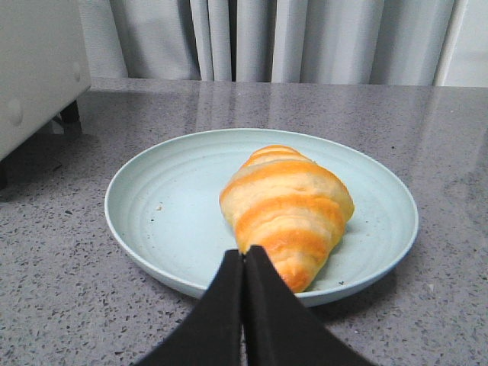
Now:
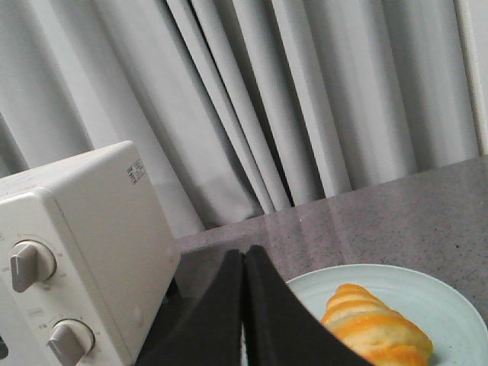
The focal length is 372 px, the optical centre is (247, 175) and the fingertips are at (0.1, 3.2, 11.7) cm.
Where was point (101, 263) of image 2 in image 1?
out of view
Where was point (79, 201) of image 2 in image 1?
out of view
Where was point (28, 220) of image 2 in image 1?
out of view
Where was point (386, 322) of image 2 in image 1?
[318, 172]
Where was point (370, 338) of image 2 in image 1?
[295, 183]
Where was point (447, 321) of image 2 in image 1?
[369, 200]
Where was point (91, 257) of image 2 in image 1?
out of view
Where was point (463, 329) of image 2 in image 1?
[385, 209]
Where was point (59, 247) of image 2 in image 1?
out of view
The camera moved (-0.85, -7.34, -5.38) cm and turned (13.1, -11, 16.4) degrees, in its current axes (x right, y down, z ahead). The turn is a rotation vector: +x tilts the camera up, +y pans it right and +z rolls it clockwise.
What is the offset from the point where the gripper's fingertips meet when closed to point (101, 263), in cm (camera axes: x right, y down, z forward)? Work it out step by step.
In image 1: out of view, so can't triangulate
Depth ≈ 32.7 cm
Right of the camera ≈ -12.6 cm
Down from the camera ≈ 7.7 cm
From the fingertips = (right, down, depth) - fingertips = (-12.6, 7.7, 32.7) - (0.1, 3.2, 11.7) = (-12.7, 4.5, 21.0) cm
Would the fingertips close on that exact spot? no
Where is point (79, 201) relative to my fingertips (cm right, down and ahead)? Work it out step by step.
In image 1: out of view, so can't triangulate
Depth ≈ 32.2 cm
Right of the camera ≈ -14.3 cm
Down from the camera ≈ 2.3 cm
From the fingertips = (right, down, depth) - fingertips = (-14.3, 2.3, 32.2) - (0.1, 3.2, 11.7) = (-14.4, -0.9, 20.5) cm
Would the fingertips close on that exact spot? no
